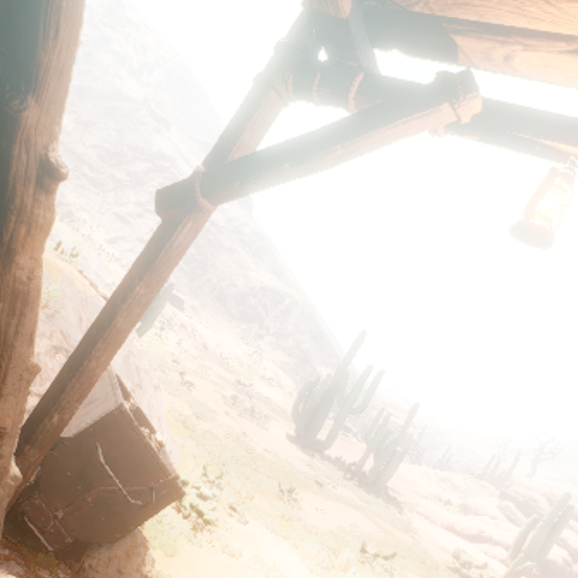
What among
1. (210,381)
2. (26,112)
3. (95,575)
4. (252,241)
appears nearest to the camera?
(26,112)

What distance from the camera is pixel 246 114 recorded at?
4162mm

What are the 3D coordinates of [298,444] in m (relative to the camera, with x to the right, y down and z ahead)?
(0.28, 6.42, 22.44)

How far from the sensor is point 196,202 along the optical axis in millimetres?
3846

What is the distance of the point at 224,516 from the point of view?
9.12m

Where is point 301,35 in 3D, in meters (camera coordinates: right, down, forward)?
(0.06, -1.84, 4.21)

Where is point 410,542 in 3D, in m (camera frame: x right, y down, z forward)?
(3.26, 7.06, 15.43)

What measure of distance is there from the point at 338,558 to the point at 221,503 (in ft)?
8.05

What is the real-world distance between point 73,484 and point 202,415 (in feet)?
34.3

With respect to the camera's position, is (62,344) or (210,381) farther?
(210,381)

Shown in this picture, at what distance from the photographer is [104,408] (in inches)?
175

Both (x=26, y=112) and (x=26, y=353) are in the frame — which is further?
(x=26, y=353)

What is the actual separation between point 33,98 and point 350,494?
17.4 meters

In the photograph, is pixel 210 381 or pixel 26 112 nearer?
pixel 26 112

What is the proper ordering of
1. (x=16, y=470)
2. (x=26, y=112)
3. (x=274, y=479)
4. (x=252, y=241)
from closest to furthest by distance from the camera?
(x=26, y=112) → (x=16, y=470) → (x=274, y=479) → (x=252, y=241)

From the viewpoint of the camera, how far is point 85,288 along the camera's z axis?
26.6 ft

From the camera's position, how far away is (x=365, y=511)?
53.4 feet

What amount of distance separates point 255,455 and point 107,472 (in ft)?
35.0

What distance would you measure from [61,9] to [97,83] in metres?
75.5

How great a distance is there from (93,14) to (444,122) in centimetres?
8835

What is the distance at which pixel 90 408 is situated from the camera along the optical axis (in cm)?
465

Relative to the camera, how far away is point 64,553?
446cm

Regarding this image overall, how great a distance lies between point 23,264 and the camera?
105 inches
